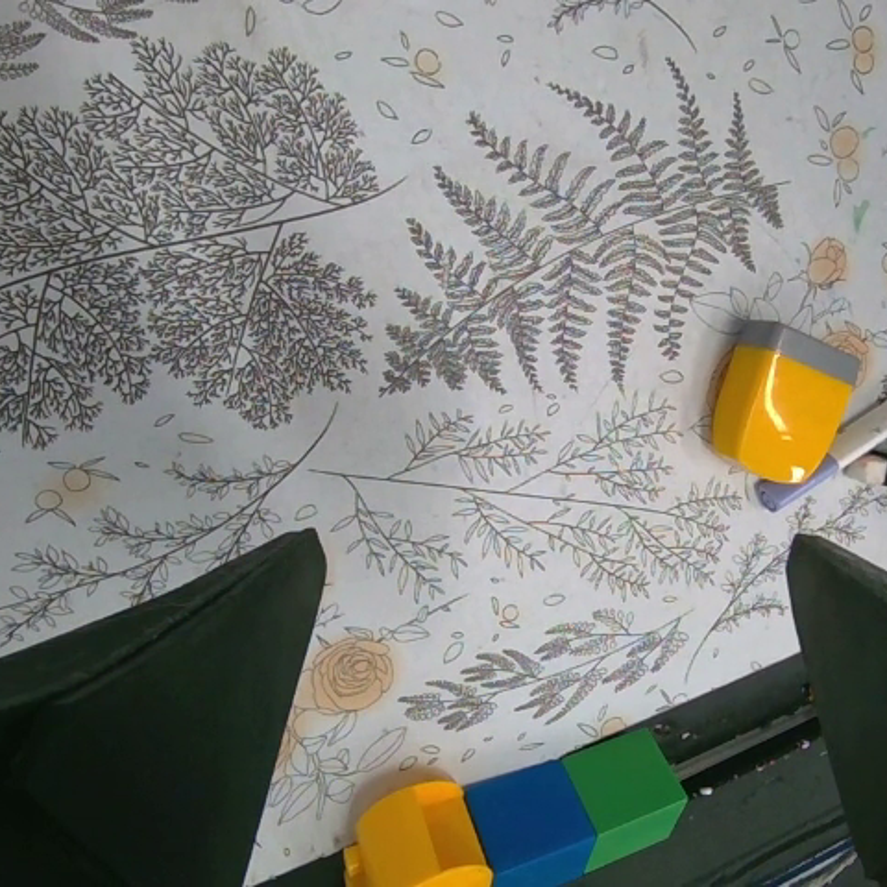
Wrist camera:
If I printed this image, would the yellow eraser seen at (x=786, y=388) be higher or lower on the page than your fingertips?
Higher.
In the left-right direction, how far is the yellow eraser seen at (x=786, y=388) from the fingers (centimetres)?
Right by 8.0 centimetres.
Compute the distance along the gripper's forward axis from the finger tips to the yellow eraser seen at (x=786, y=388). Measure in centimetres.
11.3 centimetres.
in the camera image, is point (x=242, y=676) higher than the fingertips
No.
